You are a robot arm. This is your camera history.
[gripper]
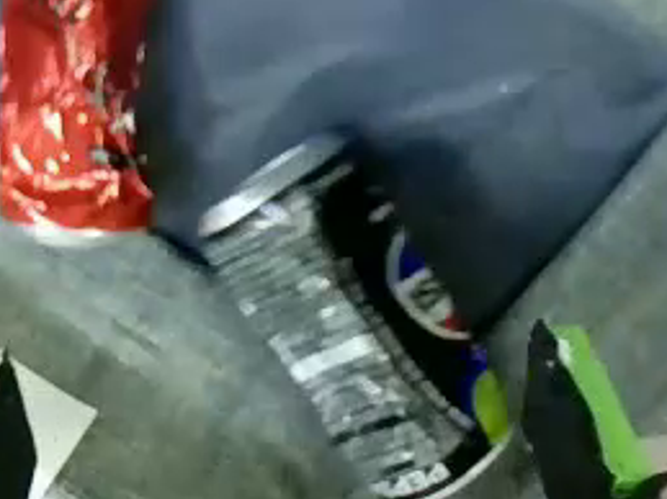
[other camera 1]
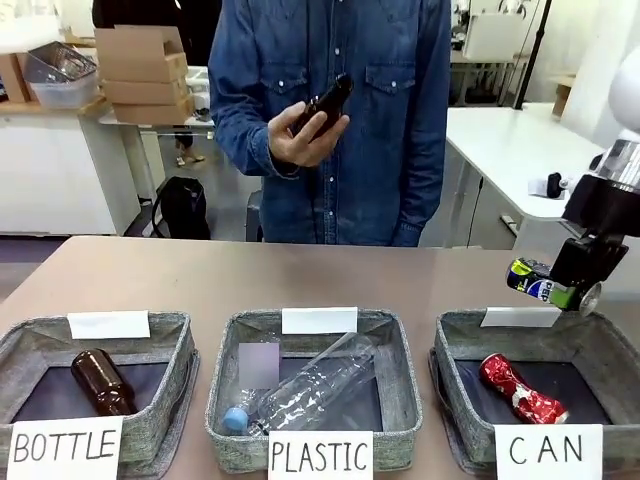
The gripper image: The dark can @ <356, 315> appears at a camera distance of 27.9 cm.
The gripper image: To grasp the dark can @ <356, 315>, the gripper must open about 5.5 cm.
